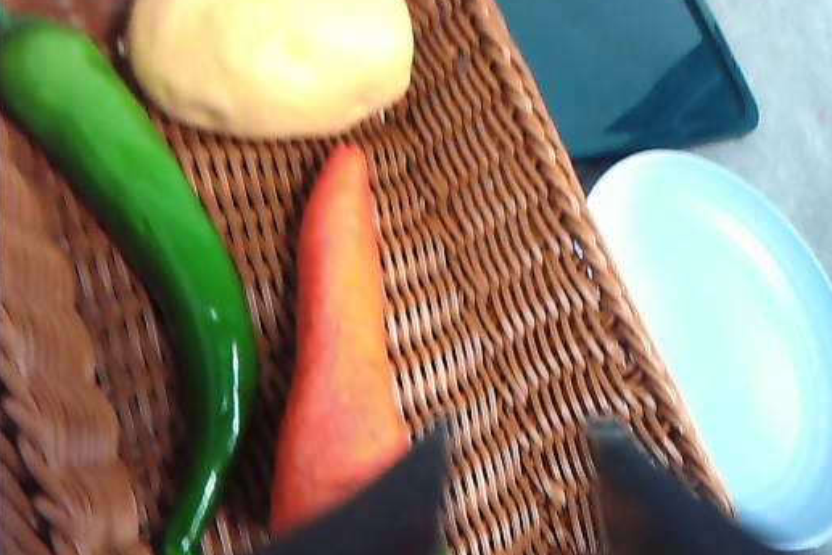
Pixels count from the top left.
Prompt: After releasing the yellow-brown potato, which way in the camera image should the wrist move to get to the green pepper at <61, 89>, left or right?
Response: left

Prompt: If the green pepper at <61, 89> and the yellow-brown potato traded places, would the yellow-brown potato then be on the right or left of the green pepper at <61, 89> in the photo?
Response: left

